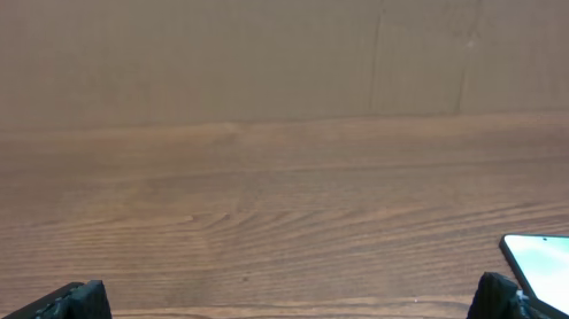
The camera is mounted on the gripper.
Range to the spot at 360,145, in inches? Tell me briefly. Measured from the camera, the spot at 360,145 is 20.9 inches away.
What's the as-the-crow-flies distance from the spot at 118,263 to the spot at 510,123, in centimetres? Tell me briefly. The Euclidean distance from the spot at 118,263 to the spot at 510,123 measures 58.0 centimetres.
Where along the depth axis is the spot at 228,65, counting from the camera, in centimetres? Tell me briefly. The z-distance from the camera to the spot at 228,65 is 56.9 centimetres.
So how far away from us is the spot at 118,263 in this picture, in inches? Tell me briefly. In camera coordinates, the spot at 118,263 has a depth of 13.4 inches.
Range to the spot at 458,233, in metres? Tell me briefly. The camera sees the spot at 458,233 at a depth of 0.365 metres.
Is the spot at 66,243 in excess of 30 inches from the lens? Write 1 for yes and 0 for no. 0
